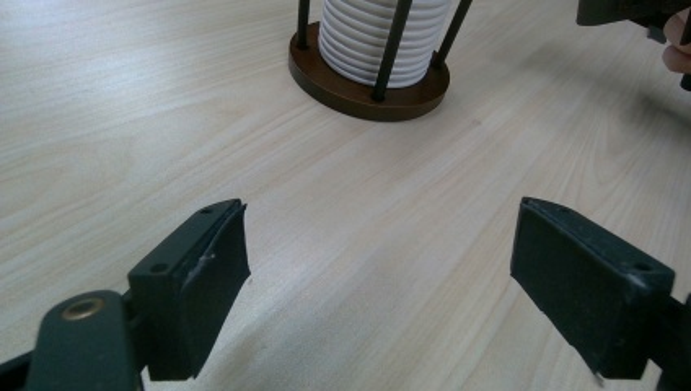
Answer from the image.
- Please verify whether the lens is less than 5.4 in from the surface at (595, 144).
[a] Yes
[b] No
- [b] No
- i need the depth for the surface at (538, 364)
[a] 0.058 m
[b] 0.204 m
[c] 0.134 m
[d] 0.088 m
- [c] 0.134 m
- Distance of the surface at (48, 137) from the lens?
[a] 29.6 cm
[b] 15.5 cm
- [b] 15.5 cm
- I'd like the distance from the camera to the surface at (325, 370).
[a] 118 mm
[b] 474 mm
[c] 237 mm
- [a] 118 mm
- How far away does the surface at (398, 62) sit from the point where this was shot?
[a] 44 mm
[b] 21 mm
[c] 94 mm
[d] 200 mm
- [d] 200 mm
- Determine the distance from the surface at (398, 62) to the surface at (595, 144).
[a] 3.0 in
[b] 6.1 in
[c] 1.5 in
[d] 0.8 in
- [b] 6.1 in
